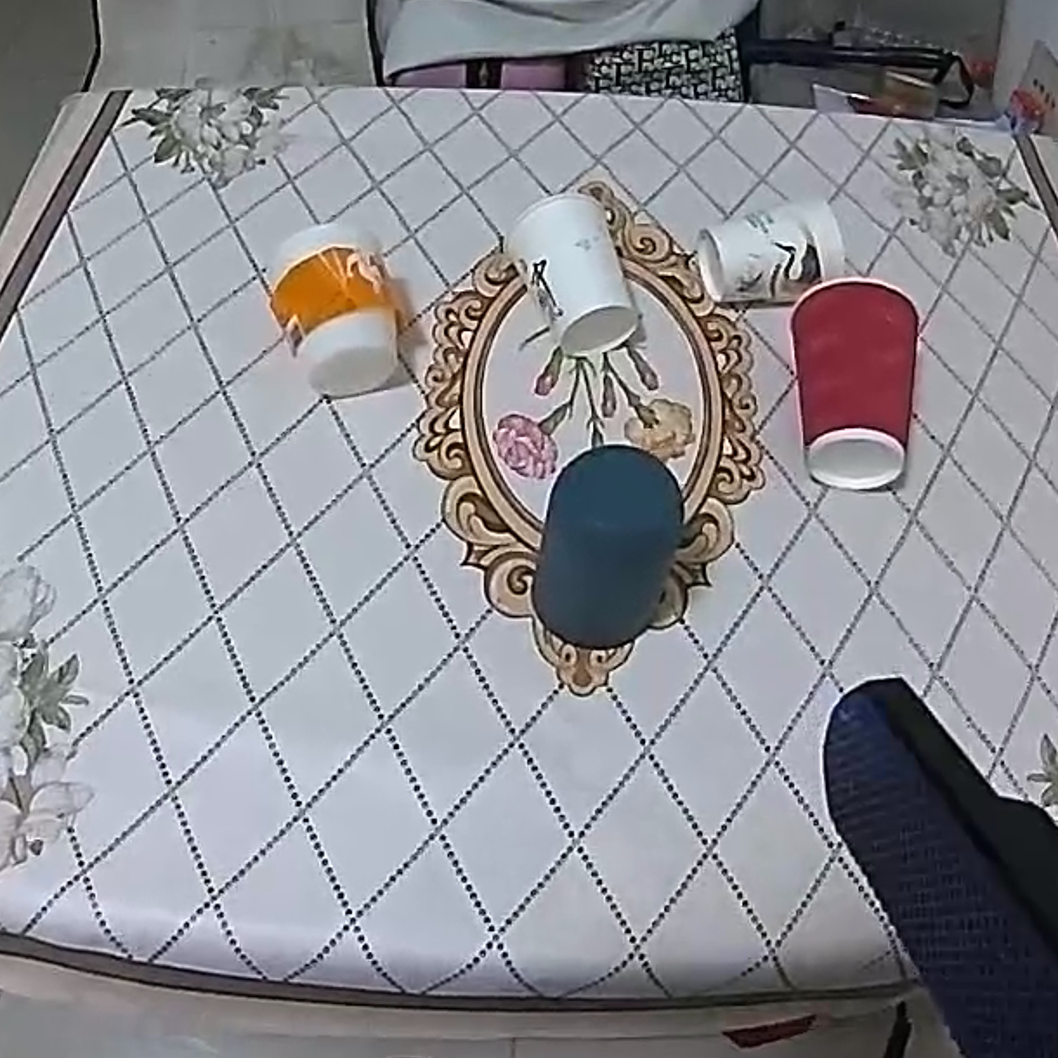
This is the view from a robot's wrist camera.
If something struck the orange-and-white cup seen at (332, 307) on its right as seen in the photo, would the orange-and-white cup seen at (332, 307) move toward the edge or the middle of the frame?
The edge.

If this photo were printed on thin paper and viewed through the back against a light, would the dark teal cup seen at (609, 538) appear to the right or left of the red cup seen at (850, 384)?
Right.

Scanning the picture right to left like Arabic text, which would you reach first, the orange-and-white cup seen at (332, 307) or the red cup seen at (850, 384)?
The red cup.

